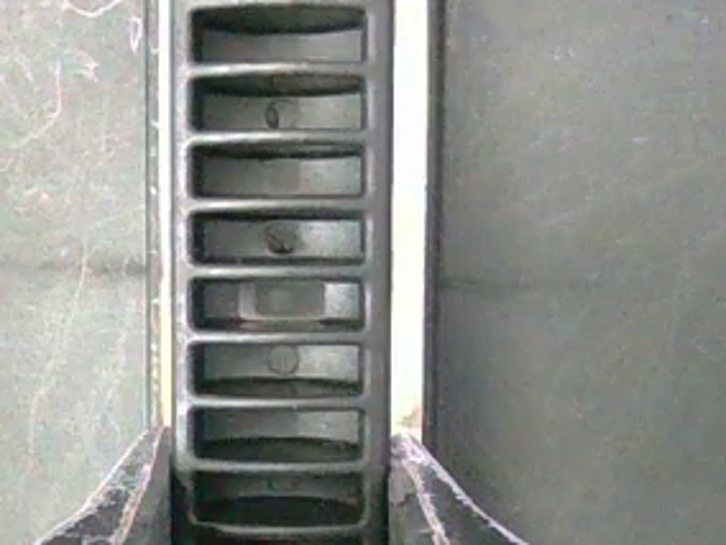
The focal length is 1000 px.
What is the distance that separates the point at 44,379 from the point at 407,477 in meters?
0.077

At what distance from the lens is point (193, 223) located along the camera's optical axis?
0.400 ft

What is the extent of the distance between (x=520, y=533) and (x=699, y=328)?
0.156ft

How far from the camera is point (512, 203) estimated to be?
0.176 meters

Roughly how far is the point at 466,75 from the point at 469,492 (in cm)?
7.2

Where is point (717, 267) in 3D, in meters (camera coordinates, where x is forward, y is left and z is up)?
(0.179, -0.061, 0.001)

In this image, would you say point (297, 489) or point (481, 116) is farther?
point (481, 116)

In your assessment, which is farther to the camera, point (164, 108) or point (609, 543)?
point (609, 543)

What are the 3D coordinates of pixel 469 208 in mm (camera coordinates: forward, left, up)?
(176, -18, 11)

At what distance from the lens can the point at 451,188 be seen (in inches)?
6.91

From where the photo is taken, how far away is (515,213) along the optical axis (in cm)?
17.6

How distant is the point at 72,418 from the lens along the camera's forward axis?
0.169m

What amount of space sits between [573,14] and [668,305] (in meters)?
0.053

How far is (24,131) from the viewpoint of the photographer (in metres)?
0.171

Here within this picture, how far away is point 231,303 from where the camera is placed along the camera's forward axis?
0.126m

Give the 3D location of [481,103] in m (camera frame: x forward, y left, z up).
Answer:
(0.175, -0.020, 0.029)

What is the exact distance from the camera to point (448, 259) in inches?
6.92

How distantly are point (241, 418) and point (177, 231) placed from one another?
0.96 inches

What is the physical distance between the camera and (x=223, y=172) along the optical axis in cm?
12.7

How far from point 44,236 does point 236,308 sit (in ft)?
0.196

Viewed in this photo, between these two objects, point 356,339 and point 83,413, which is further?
point 83,413
